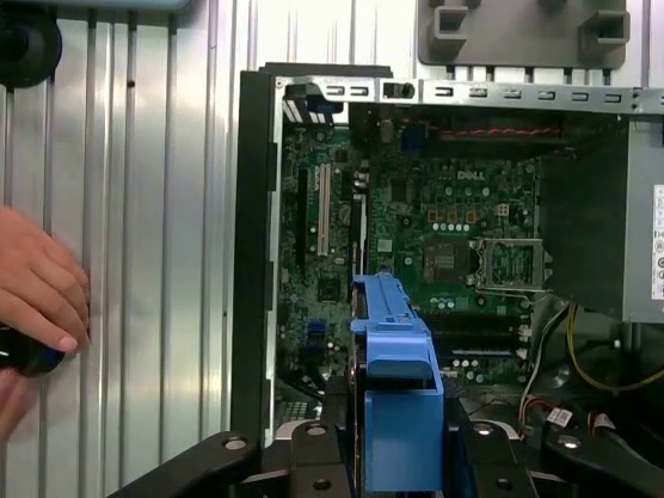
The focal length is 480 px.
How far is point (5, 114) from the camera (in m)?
0.469
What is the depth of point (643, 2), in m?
0.479
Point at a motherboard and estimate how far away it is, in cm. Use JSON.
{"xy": [449, 223], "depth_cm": 45.0}
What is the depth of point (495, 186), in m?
0.457
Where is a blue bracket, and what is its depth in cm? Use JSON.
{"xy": [404, 399], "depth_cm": 12.5}
